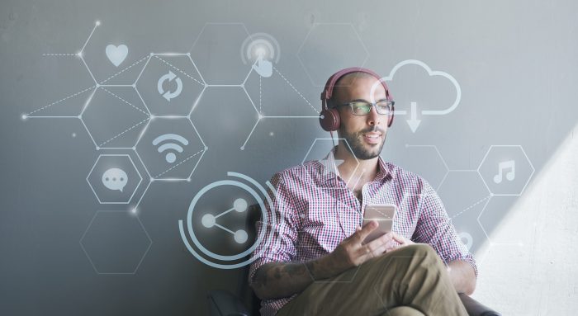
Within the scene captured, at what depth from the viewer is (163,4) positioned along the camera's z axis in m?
1.39

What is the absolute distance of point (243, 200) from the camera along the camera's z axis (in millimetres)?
1454

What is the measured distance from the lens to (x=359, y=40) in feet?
4.61

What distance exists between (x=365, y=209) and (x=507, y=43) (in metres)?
0.54

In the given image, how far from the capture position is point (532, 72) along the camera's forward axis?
138cm

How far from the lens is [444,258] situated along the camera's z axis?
1.45 meters

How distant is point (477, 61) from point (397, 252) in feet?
1.70

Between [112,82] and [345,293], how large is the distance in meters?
0.74

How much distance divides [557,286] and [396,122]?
1.84ft

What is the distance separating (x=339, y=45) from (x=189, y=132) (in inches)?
16.9

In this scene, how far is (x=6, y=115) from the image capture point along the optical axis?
1366 millimetres

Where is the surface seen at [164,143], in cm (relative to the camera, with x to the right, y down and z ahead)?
(-30, -4, 138)

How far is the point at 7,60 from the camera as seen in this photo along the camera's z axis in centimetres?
136

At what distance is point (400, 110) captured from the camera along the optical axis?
139 centimetres

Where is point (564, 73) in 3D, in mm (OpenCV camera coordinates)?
(672, -206, 1383)

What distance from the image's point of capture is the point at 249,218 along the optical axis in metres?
1.46

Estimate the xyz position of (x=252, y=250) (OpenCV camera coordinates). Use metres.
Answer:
(-0.09, 0.24, 1.44)

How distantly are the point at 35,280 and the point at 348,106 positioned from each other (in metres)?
0.88
